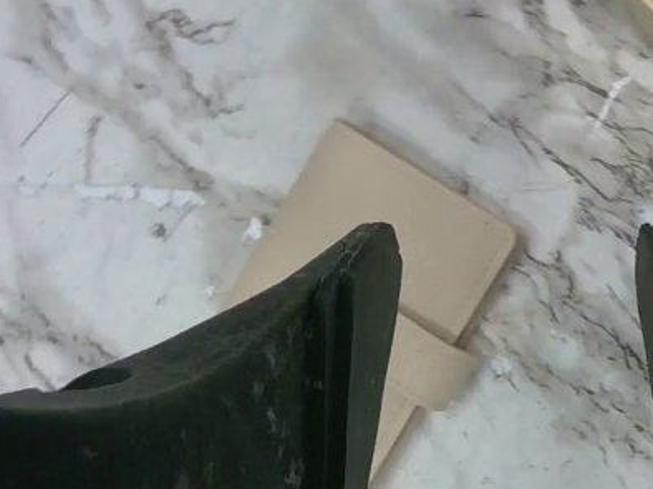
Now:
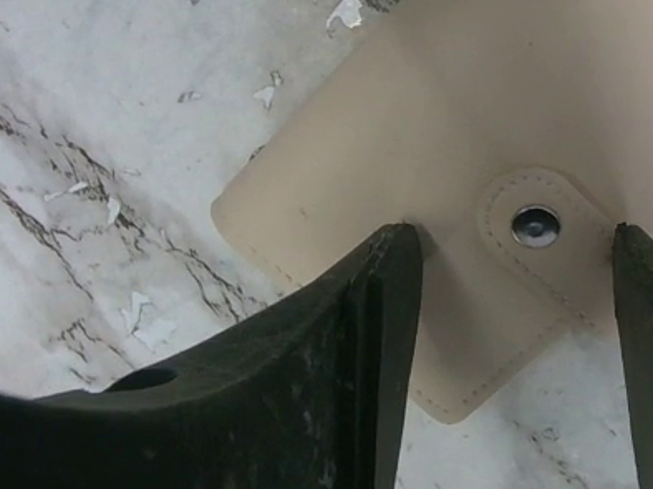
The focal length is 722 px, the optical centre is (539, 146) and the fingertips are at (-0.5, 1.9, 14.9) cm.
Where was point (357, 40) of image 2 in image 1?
[257, 245]
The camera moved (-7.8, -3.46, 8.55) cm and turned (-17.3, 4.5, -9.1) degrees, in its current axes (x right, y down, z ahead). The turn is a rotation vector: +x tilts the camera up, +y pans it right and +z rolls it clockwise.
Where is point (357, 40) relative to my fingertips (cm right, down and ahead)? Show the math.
Same point in image 1: (257, 245)
Lens distortion: small
Corrected for the turn = (257, 245) rotated by (17.3, -4.5, 9.1) degrees = (190, -28)
Shift in x = 190 - 357 = -167 px
Pixels from centre = 190 - 539 = -349 px
Depth = (focal length × move right - pixels from centre × move ahead) / shift = (722 × (-7.8) - (-349) × 8.55) / (-167) = (-5631.6 - (-2983.95)) / (-167) = -2647.65 / (-167) = 15.9 cm
Right of the camera = (x - centre x) × depth / focal length = (357 - 539) × 15.9 / 722 = -4.0 cm
Down from the camera = (y - centre y) × depth / focal length = (40 - 146) × 15.9 / 722 = -2.3 cm
From the fingertips = (right, down, depth) - fingertips = (-4.0, -2.3, 15.9) - (-0.5, 1.9, 14.9) = (-3.5, -4.2, 1.0) cm
Between the fingers? no
